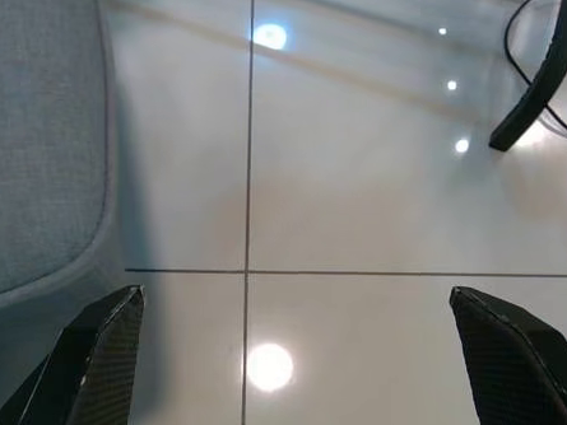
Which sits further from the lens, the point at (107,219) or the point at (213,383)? point at (213,383)
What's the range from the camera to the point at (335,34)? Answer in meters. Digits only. 0.794
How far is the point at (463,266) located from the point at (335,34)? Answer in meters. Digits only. 0.399
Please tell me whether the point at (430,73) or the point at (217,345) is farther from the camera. point at (430,73)
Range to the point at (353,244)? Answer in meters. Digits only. 0.626
